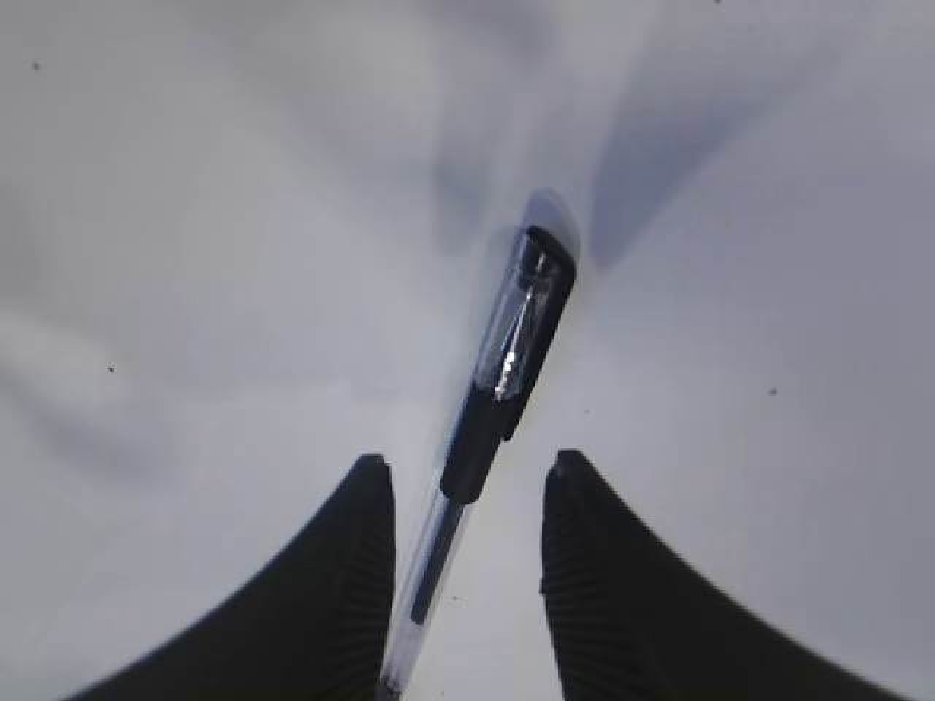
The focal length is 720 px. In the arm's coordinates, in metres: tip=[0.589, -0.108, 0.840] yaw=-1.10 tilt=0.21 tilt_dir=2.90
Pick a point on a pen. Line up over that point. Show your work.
Pen: pixel (541, 269)
Spot straight below the gripper: (483, 345)
Gap right in the picture: about 0.011 m
Gap up in the picture: about 0.019 m
Picture right, in the arm's axes = (cos(yaw), sin(yaw)) = (cos(-1.10), sin(-1.10)) = (0.454, -0.891)
Picture up, in the arm's axes = (-sin(yaw), cos(yaw)) = (0.891, 0.454)
Move = gap right * picture right + gap up * picture up = 0.011 * (0.454, -0.891) + 0.019 * (0.891, 0.454) = (0.022, -0.001) m
New position = tip + move = (0.589, -0.108) + (0.022, -0.001) = (0.611, -0.109) m
Length of the move = sqrt(0.022^2 + (-0.001)^2) = 0.022 m
Lined up before the move (within 0.02 m)? 0.022 >= 0.02, so no
